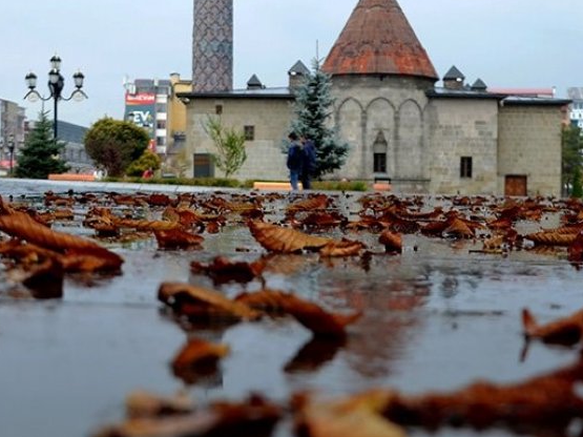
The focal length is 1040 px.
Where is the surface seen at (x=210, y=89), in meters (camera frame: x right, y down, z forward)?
(-5.60, -8.97, 72.82)

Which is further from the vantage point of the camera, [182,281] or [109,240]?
[109,240]

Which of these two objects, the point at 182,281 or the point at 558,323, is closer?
the point at 558,323

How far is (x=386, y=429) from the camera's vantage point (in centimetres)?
84

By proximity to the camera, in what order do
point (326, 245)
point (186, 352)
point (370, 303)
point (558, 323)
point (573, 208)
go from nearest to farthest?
point (186, 352) < point (558, 323) < point (370, 303) < point (326, 245) < point (573, 208)

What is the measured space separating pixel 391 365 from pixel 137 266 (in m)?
1.42

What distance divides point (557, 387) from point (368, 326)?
1.98ft

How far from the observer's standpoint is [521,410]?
958 mm

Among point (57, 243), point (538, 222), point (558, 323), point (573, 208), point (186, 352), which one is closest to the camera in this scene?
point (186, 352)

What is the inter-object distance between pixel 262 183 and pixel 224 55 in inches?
1171

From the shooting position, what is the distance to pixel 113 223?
4.21 m

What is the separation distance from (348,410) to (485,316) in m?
0.86

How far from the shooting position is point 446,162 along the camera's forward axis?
55.5 meters

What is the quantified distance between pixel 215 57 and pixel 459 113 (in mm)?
22793

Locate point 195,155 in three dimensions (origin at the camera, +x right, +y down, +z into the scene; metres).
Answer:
(-5.26, -3.47, 58.07)

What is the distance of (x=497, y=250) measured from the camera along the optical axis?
11.3 feet

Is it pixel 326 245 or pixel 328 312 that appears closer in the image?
pixel 328 312

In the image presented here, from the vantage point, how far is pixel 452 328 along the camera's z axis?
1579 millimetres

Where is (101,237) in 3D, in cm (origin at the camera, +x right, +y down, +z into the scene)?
(-66, 7, 369)

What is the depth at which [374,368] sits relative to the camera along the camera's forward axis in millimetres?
1215

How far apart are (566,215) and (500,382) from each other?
5.98m

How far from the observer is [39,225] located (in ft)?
9.20

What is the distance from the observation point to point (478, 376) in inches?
46.3
